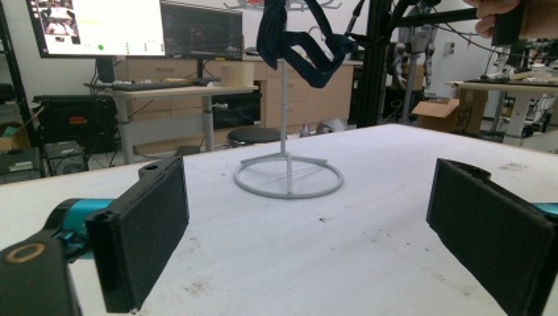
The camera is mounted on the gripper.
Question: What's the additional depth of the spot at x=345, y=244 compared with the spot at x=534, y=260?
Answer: That's about 17.4cm.

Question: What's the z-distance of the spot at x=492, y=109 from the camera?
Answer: Its depth is about 344.1cm.

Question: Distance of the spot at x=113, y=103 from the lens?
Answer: I'd estimate 246.1cm.

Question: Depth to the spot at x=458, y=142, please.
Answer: Approximately 56.0cm.

